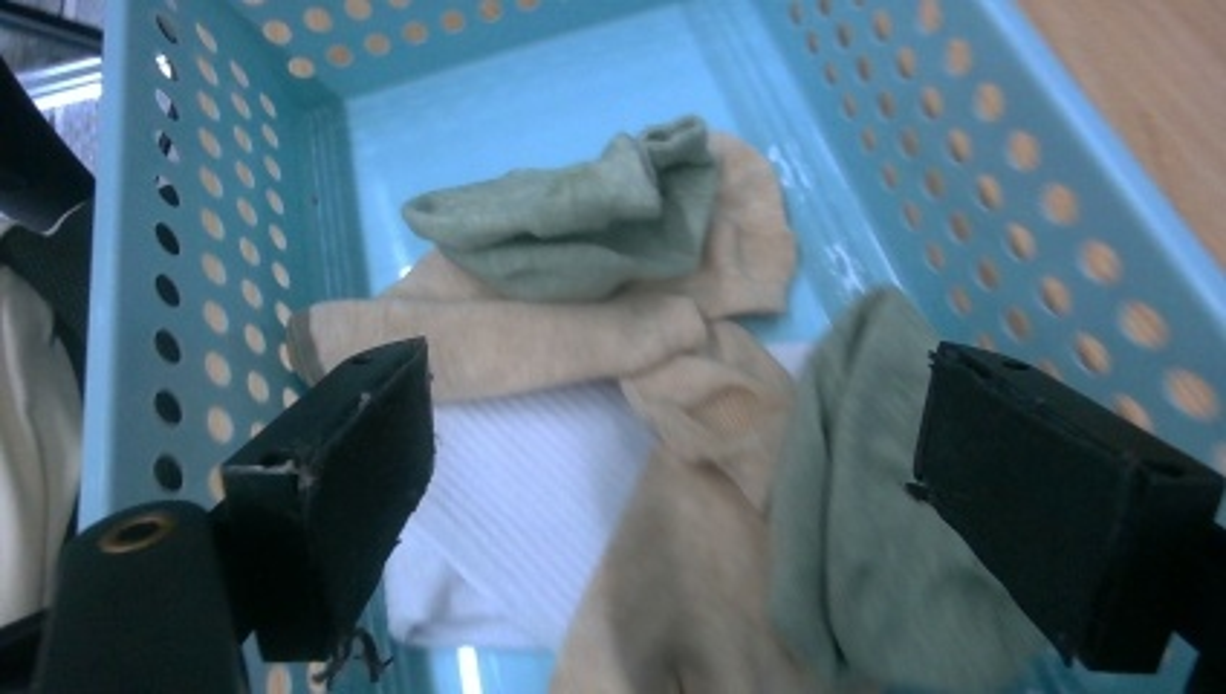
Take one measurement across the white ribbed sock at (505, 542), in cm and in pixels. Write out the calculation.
Real size: about 7.1 cm
Edge pixels: (474, 642), (553, 391)
Size in the image = sqrt((553 - 474)^2 + (642 - 391)^2) = 263 px
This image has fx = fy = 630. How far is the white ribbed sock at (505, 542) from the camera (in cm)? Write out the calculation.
Depth = focal length * real size / size in the image = 630 * 7.1 / 263 = 17.0 cm
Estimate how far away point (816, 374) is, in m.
0.137
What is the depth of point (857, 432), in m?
0.135
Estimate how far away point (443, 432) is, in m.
0.178
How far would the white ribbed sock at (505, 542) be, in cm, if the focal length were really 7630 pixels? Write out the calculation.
Depth = focal length * real size / size in the image = 7630 * 7.1 / 263 = 206.0 cm
